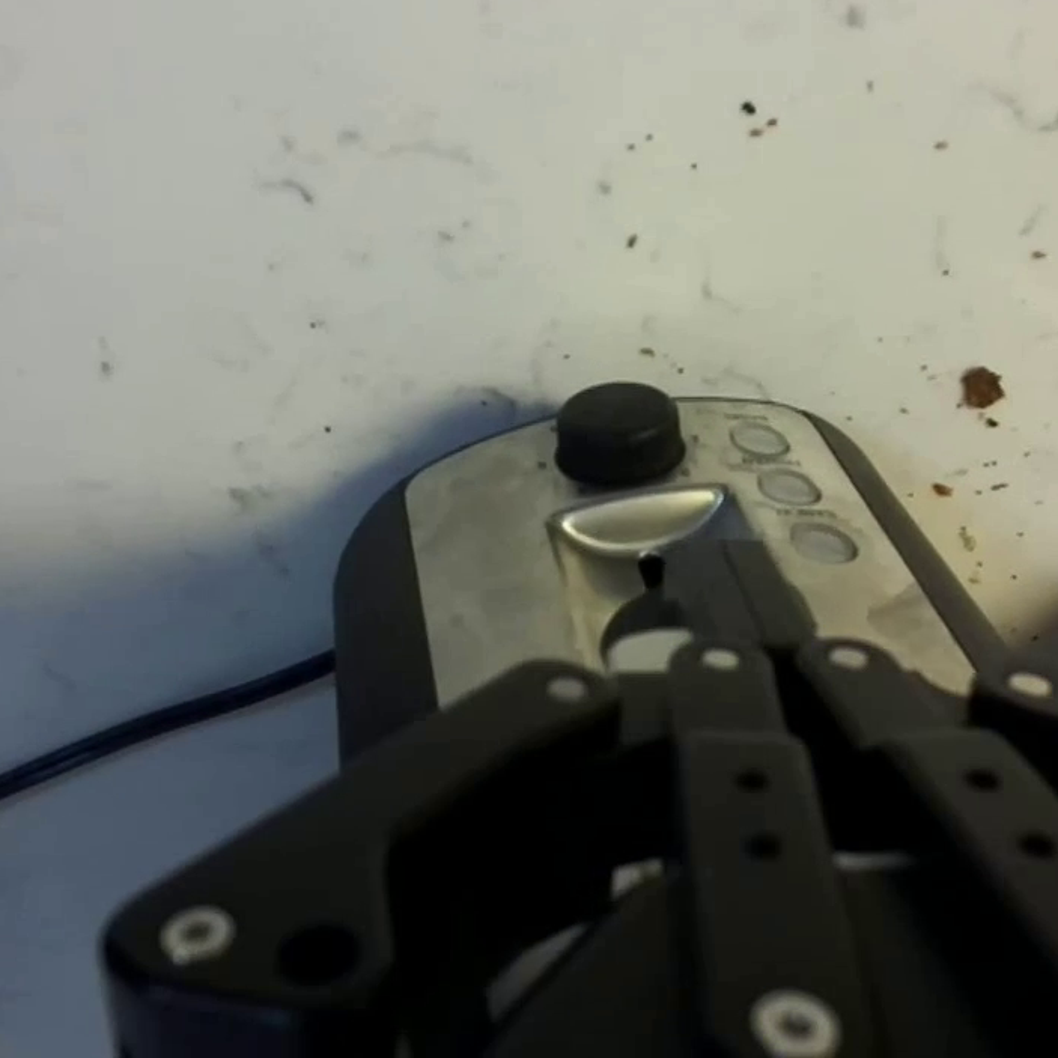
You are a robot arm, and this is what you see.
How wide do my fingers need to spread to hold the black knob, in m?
0.027
